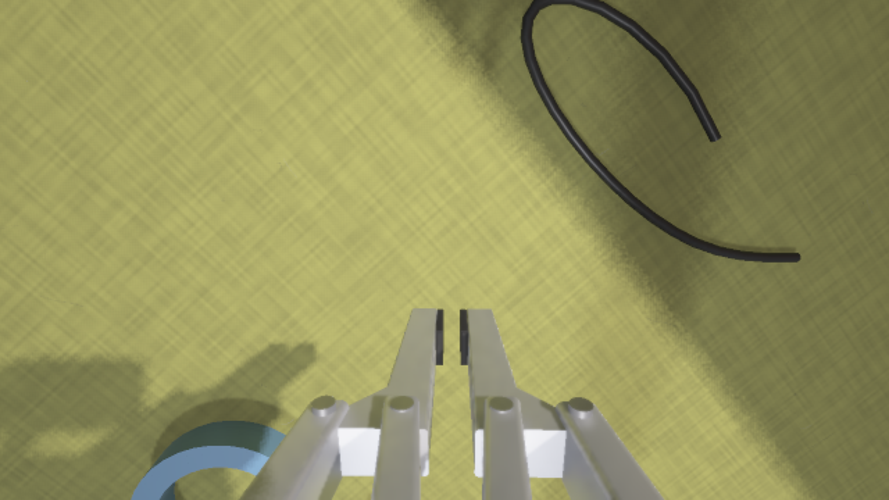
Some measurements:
Does the end effector need a leftward or rightward shift to align with pixel x=65, y=152?
Left

In 3D, how far are the fingertips from pixel x=64, y=31?
~246 mm

In this image, is pixel x=99, y=52 less than 400 mm from the tips of the fingers? Answer yes or no.
Yes

